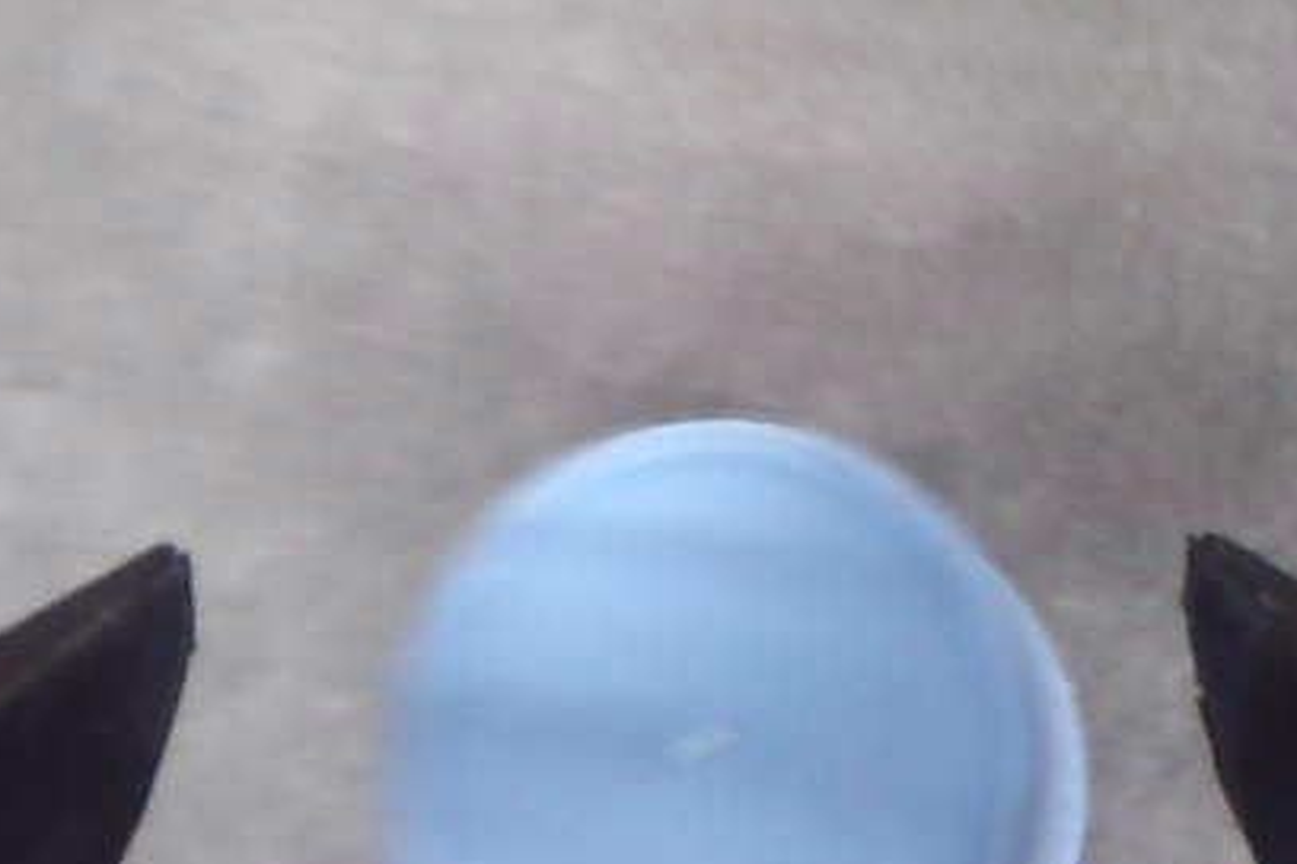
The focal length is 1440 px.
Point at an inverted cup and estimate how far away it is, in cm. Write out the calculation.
Pixel: (734, 715)
Edges: (384, 715), (1078, 715)
Size in the image = 1078 − 384 = 694 px
Real size ≈ 6.0 cm
Depth = focal length × real size / size in the image = 1440 × 6.0 / 694 = 12.4 cm
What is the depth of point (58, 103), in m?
0.282
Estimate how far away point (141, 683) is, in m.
0.102
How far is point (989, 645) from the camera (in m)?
0.121
